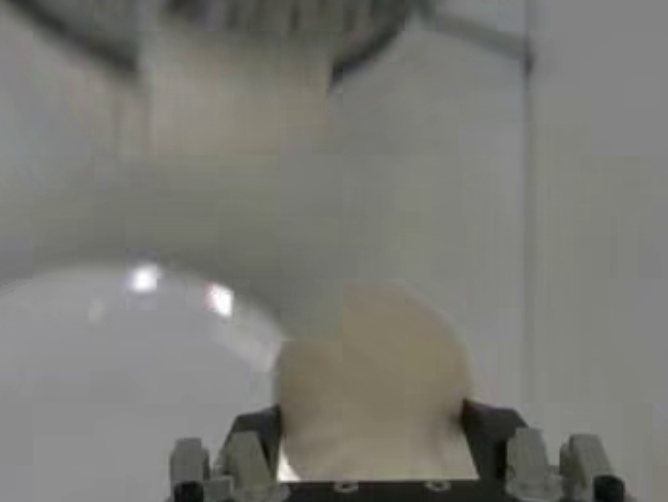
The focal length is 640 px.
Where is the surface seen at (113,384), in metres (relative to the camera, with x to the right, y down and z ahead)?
(-0.146, 0.089, 0.421)

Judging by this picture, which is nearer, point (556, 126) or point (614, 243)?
point (614, 243)

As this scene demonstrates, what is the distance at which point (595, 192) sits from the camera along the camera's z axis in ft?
1.699

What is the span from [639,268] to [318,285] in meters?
0.244

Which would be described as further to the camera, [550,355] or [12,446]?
[550,355]

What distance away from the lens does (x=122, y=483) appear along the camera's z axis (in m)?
0.417

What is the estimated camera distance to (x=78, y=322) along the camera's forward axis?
411mm

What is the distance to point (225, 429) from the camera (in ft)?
1.466

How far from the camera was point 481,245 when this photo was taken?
1.826 ft

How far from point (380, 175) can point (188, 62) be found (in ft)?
0.910

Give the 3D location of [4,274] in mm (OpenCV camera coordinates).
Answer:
(-210, 15, 410)

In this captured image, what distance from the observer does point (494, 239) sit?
56.3 cm

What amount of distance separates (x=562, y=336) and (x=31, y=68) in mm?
452

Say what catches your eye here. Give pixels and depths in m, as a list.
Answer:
- plate (14, 460): 0.393 m

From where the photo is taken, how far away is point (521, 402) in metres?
0.556

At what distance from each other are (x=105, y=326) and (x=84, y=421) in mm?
63

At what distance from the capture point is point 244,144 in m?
0.282

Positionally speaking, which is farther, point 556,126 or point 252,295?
point 556,126
